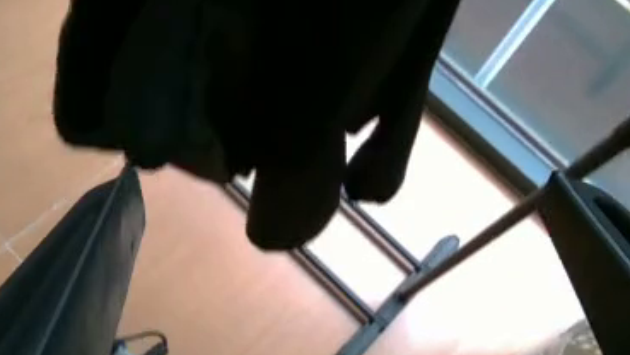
1. In the actual world, the spot at pixel (23, 123) is how far from the spot at pixel (292, 349)? Roughly is fine.
0.8 meters
2. what is distance between the spot at pixel (326, 270) and the spot at pixel (243, 308)
Roughly is fine.
0.2 meters
3. Does the gap between the lens and the spot at pixel (439, 221) exceed 0.7 meters?
Yes
4. I'd like the distance from the camera to the spot at pixel (328, 340). Roughly is fine.
1.2 meters
5. What is the depth value of the spot at pixel (325, 280)? Roughly is fine.
1.2 meters
6. Give me the range from the camera to the spot at pixel (326, 270). Roughly is fine.
1.2 meters
7. i need the depth for the spot at pixel (243, 308)
Roughly is fine.
1.2 meters
8. How far off is the spot at pixel (292, 349) from whoever took this picture? Roughly is fine.
1.1 meters
